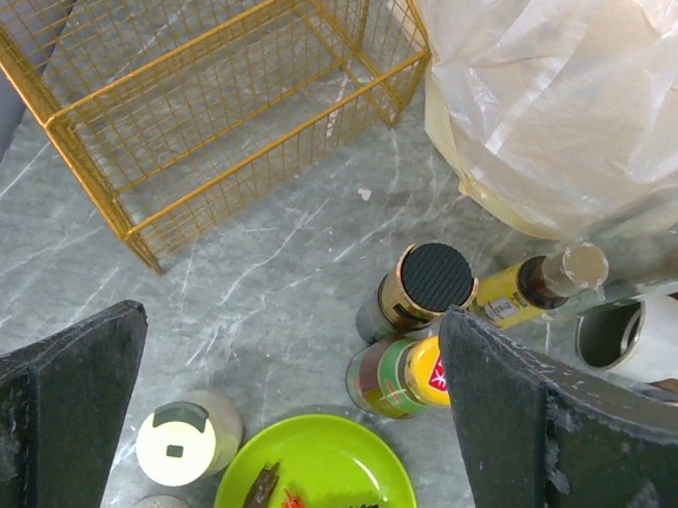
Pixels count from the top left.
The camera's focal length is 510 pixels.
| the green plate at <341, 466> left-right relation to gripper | Right. |
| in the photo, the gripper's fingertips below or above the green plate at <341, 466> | Above. |
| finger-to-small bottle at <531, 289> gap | 0.237 meters. |
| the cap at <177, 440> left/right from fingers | 0.072 meters to the left. |
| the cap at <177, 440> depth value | 0.299 meters. |
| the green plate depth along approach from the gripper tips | 0.039 meters. |
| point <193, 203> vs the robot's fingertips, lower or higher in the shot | Higher. |
